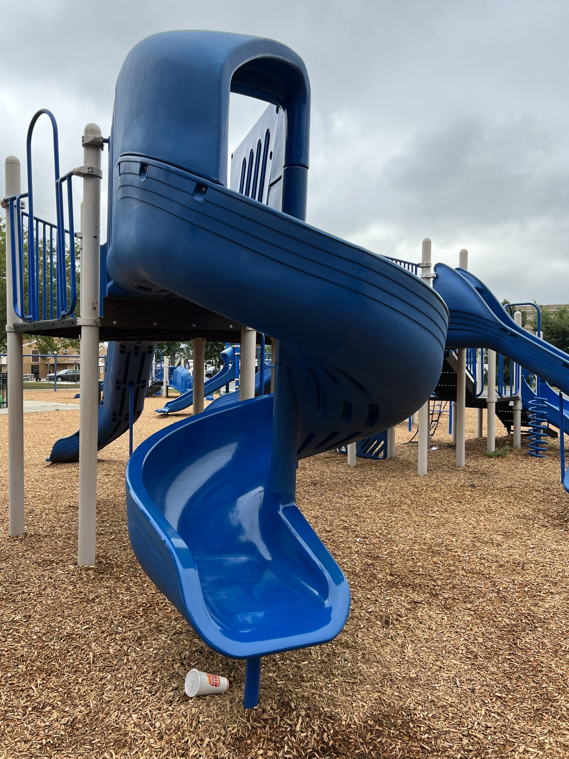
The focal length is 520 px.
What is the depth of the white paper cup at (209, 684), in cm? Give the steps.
Opposite edges: (185, 677), (227, 690)
Physical size ≈ 19.8 cm
Size in the image = sqrt((227 - 185)^2 + (690 - 677)^2) = 44 px
Depth = focal length * physical size / size in the image = 520 * 19.8 / 44 = 234.0 cm
